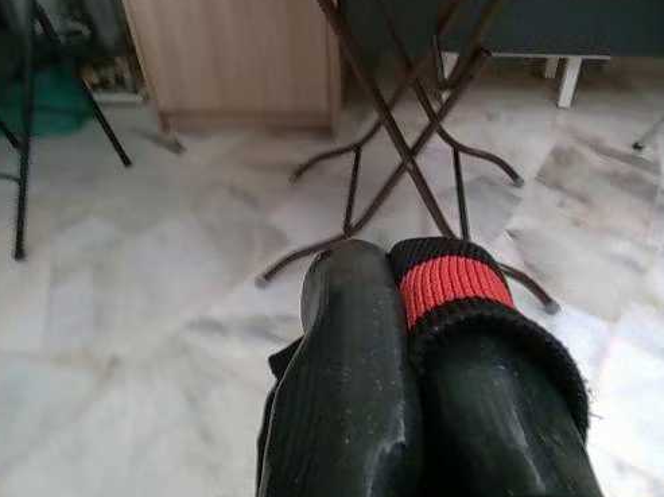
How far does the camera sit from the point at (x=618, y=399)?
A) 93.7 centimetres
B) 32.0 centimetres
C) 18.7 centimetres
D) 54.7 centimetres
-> A
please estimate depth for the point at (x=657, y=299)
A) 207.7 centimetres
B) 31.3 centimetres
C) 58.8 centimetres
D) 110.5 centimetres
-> D
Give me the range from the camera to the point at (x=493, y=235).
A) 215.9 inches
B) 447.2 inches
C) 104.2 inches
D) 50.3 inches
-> D
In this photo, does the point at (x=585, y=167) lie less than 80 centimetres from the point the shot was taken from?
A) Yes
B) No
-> B
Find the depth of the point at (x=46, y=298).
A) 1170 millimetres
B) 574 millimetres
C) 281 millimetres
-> A
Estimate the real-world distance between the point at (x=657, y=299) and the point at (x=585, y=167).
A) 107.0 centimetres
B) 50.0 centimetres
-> B
